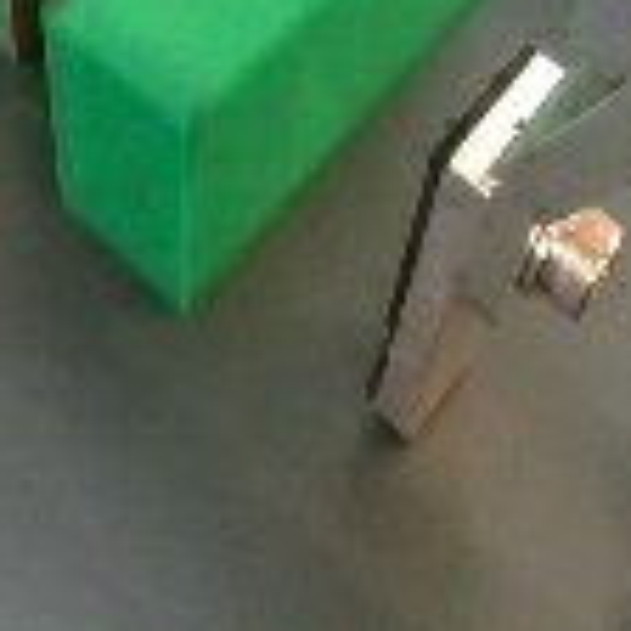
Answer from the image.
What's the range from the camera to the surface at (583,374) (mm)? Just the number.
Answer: 148
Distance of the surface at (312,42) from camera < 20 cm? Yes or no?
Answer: yes
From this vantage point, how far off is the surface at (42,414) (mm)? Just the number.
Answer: 130
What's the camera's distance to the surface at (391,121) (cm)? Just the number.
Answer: 17.4
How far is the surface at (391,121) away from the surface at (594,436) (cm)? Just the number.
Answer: 5.9
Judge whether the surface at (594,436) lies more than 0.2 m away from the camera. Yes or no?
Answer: no
